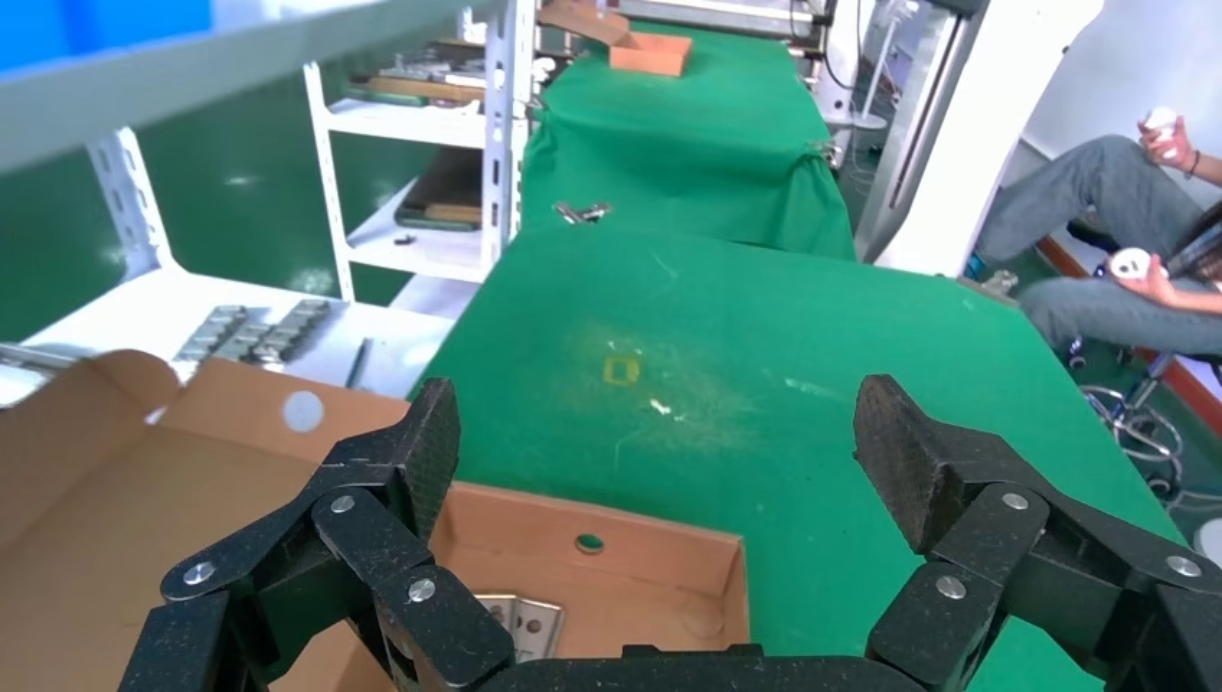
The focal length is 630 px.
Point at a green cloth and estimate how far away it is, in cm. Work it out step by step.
Location: (689, 150)
Endpoints: (541, 124), (819, 148)
Apparent span = √((819 - 541)² + (148 - 124)²) = 279 px
Real span ≈ 60.1 cm
Depth = focal length × real span / apparent span = 630 × 60.1 / 279 = 135.7 cm
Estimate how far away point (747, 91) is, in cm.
165.5
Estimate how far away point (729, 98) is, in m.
1.58
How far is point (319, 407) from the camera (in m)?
0.36
